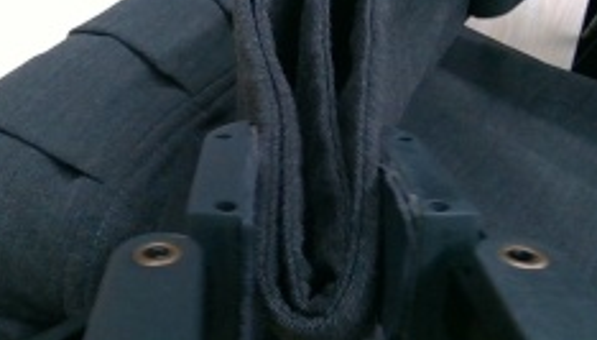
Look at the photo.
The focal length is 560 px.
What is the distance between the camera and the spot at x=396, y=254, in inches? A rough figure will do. about 3 inches
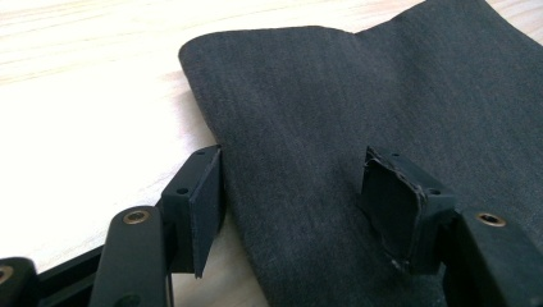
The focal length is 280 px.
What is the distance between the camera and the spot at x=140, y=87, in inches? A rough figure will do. about 5 inches
